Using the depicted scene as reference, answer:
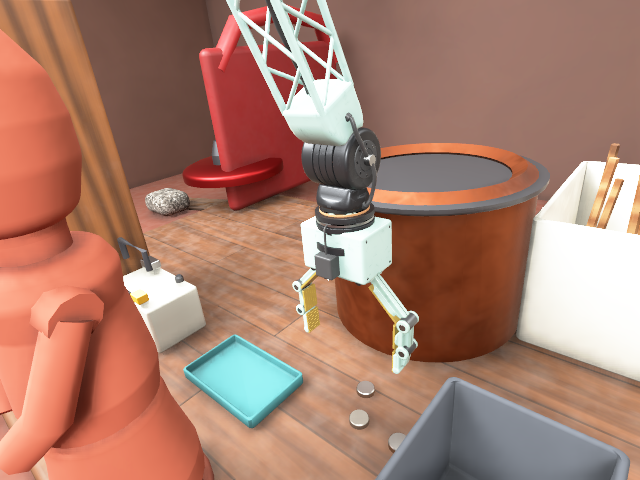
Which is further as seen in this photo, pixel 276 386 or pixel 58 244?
pixel 276 386

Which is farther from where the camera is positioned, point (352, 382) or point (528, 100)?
point (528, 100)

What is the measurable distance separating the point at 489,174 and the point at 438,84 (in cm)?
112.4

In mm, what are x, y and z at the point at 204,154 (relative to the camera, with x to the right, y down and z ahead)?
(-811, -600, 2773)

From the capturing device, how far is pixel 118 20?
7.180 ft

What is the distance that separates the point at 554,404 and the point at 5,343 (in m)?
0.801

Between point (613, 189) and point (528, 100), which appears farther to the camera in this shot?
point (528, 100)

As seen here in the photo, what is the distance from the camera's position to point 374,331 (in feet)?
2.749

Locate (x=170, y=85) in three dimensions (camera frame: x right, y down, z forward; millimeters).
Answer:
(-941, -973, 2486)

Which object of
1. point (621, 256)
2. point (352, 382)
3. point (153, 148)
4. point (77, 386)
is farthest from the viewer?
point (153, 148)

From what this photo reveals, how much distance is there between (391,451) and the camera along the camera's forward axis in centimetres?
63.8

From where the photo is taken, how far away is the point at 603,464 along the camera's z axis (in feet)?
1.420

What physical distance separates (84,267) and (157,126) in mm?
2344

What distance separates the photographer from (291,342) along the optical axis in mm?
906

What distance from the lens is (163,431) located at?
507mm

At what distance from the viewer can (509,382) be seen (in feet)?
2.441

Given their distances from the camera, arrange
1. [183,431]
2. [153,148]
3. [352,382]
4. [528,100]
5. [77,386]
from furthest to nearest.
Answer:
[153,148] > [528,100] > [352,382] > [183,431] > [77,386]

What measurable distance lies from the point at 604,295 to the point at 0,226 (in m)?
0.865

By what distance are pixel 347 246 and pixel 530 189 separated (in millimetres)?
371

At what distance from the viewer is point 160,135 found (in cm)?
250.7

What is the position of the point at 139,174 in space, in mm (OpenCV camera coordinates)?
(-1124, -408, 2459)

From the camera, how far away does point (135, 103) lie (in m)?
2.351

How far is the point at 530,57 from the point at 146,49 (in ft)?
6.728
